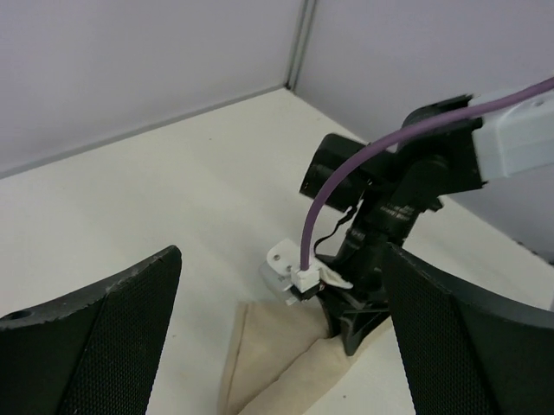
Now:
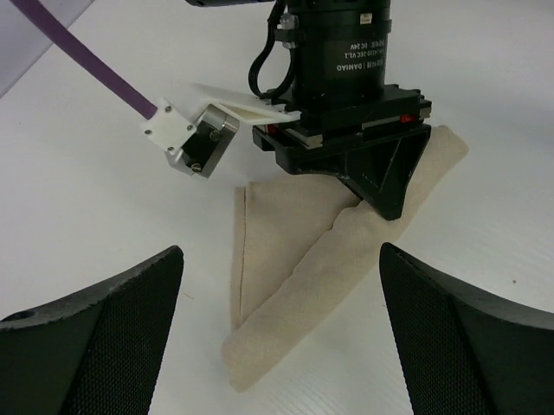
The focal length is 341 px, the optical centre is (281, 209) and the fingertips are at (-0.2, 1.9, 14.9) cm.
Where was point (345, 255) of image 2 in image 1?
[320, 373]
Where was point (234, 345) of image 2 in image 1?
out of view
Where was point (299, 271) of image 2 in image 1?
[286, 377]
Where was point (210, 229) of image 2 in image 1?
[214, 328]
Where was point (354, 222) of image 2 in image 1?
[328, 351]
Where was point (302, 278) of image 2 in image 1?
[286, 382]
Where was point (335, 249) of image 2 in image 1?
[315, 367]
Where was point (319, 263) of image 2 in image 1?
[302, 374]
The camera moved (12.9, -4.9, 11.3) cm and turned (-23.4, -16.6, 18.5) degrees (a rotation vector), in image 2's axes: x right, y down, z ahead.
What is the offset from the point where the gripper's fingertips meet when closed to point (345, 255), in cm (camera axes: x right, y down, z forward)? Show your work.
Match in image 1: (320, 373)
Lens distortion: small
Without the rotation = (320, 373) rotated by (23.4, 16.6, -18.5) degrees = (446, 195)
Disparity in x = 446 - 345 = 101 px
Pixels from centre = 446 - 281 = 165 px
Depth = (focal length * move right - pixels from centre * move ahead) / disparity = (341 * 12.9 - 165 * 11.3) / 101 = (4398.9 - 1864.5) / 101 = 2534.4 / 101 = 25.1 cm
Right of the camera = (x - centre x) * depth / focal length = (345 - 281) * 25.1 / 341 = 4.7 cm
Down from the camera = (y - centre y) * depth / focal length = (255 - 209) * 25.1 / 341 = 3.4 cm
Offset = (right, down, depth) - fingertips = (4.7, 3.4, 25.1) - (-0.2, 1.9, 14.9) = (4.9, 1.5, 10.2) cm
Between the fingers? no
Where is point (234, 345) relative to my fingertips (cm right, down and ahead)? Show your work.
Match in image 1: out of view, so can't triangulate
Estimated depth ~ 26.3 cm
Right of the camera = (x - centre x) * depth / focal length = (234 - 281) * 26.3 / 341 = -3.6 cm
Down from the camera = (y - centre y) * depth / focal length = (345 - 209) * 26.3 / 341 = 10.5 cm
Offset = (right, down, depth) - fingertips = (-3.6, 10.5, 26.3) - (-0.2, 1.9, 14.9) = (-3.4, 8.6, 11.4) cm
Between the fingers? no
